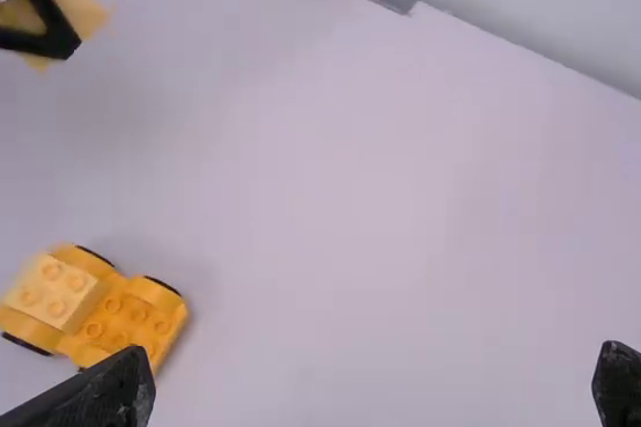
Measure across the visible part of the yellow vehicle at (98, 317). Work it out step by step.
True span: about 8.9 cm
Edges: (16, 281), (169, 348)
Span in the image = sqrt((169 - 16)^2 + (348 - 281)^2) = 167 px
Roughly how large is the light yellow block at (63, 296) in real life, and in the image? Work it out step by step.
True span: about 4.1 cm
Edges: (20, 277), (93, 310)
Span in the image = sqrt((93 - 20)^2 + (310 - 277)^2) = 80 px
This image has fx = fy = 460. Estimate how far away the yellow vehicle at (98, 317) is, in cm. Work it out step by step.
Distance from the camera = focal length * true span / span in the image = 460 * 8.9 / 167 = 24.5 cm
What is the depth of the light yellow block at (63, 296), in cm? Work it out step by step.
Distance from the camera = focal length * true span / span in the image = 460 * 4.1 / 80 = 23.6 cm
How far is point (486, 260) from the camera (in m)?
0.335
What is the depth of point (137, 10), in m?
0.409
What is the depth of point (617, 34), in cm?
43.5
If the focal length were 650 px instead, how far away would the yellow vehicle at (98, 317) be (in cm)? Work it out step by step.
Distance from the camera = focal length * true span / span in the image = 650 * 8.9 / 167 = 34.6 cm
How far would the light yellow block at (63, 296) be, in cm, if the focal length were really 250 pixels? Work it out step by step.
Distance from the camera = focal length * true span / span in the image = 250 * 4.1 / 80 = 12.8 cm
